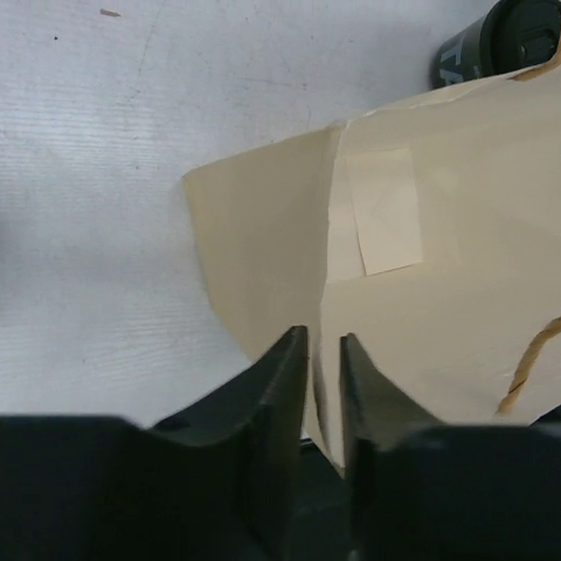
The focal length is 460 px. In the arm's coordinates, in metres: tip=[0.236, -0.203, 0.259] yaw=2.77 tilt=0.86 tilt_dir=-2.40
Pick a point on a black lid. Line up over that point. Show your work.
Black lid: pixel (523, 34)
Where the gripper would land: (195, 267)
Gap right in the image ~ 0.223 m
Gap up in the image ~ 0.176 m
Image right, in the arm's axes = (cos(yaw), sin(yaw)) = (cos(2.77), sin(2.77)) = (-0.932, 0.363)
Image up, in the arm's axes = (-sin(yaw), cos(yaw)) = (-0.363, -0.932)
Move = gap right * image right + gap up * image up = 0.223 * (-0.932, 0.363) + 0.176 * (-0.363, -0.932) = (-0.272, -0.083) m
Goal = tip + move = (0.236, -0.203) + (-0.272, -0.083) = (-0.036, -0.286) m
Distance to move = sqrt((-0.272)**2 + (-0.083)**2) = 0.284 m
Lined up before moving (within 0.02 m)? 0.284 >= 0.02, so no
